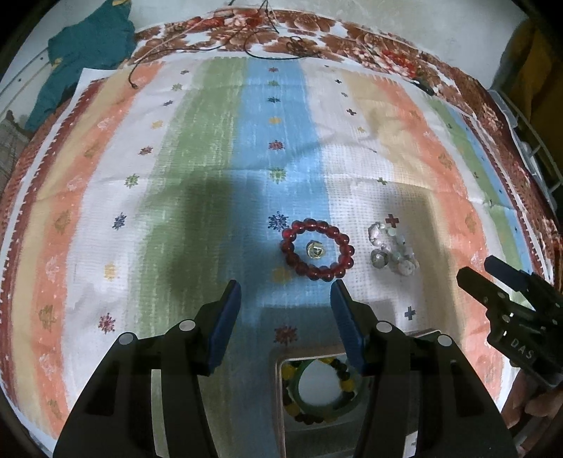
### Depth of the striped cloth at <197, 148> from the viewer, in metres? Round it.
0.26

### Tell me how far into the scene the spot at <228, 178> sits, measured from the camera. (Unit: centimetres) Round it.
25

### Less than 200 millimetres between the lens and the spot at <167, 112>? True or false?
False.

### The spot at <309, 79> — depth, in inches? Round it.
15

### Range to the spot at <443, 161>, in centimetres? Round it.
33

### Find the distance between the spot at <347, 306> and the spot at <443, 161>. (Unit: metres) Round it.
0.41

